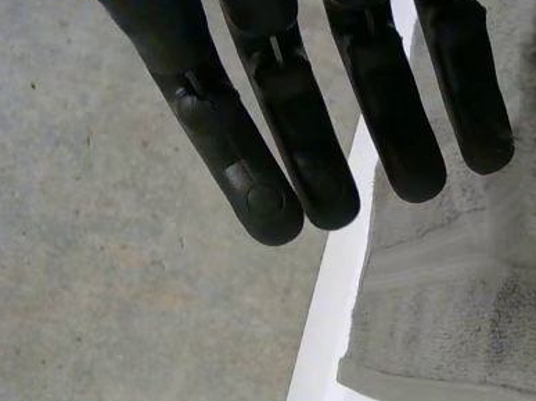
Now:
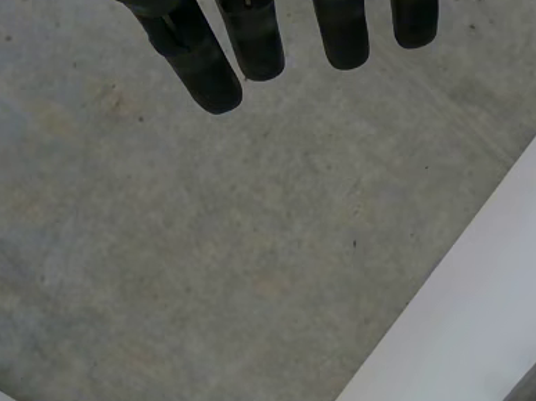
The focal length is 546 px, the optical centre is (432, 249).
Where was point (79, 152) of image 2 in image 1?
out of view
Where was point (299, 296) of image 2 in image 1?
[206, 296]
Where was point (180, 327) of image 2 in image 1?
[88, 381]
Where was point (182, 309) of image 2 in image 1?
[81, 362]
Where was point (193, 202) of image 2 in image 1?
[37, 244]
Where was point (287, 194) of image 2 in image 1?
[142, 195]
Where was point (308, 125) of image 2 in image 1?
[131, 112]
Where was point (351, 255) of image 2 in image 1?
[241, 232]
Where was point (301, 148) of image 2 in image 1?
[135, 140]
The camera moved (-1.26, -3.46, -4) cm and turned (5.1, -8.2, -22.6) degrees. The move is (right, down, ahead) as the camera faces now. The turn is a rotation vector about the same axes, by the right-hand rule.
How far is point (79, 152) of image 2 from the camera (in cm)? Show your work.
Same point in image 1: out of view, so can't triangulate
Depth by eye ≈ 58.7 cm
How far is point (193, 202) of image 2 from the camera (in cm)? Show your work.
Same point in image 1: (37, 244)
Lens distortion: small
With the camera's turn undone = (37, 244) rotated by (-5.1, 8.2, 22.6) degrees = (166, 166)
Shift in y = 166 - 202 = -36 px
Pixels from centre = 166 - 249 = -83 px
Depth = (focal length × move down - pixels from centre × move ahead) / shift = (546 × (-3.46) - (-83) × (-4)) / (-36) = (-1889.16 - 332) / (-36) = -2221.16 / (-36) = 61.7 cm
